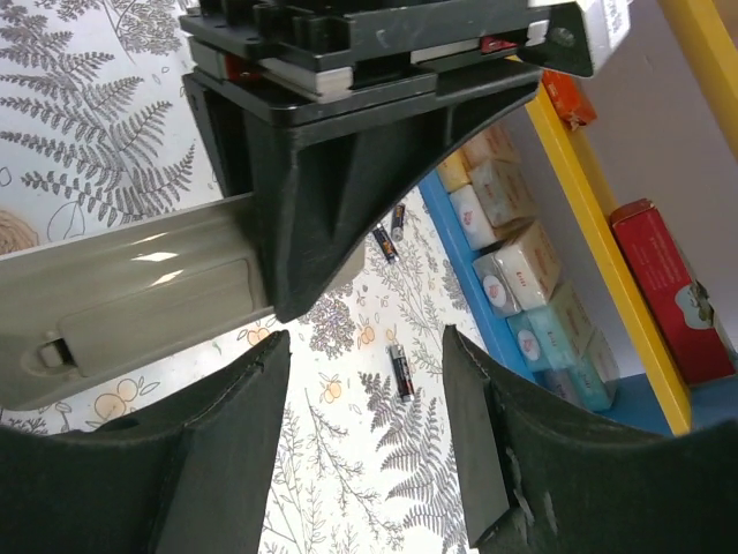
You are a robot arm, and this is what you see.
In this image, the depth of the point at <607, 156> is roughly 59.4 cm.
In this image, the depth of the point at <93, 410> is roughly 18.7 cm.
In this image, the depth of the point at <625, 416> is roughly 45.5 cm.
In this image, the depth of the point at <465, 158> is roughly 50.1 cm.
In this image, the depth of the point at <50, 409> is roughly 17.6 cm.
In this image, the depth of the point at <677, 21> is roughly 41.6 cm.
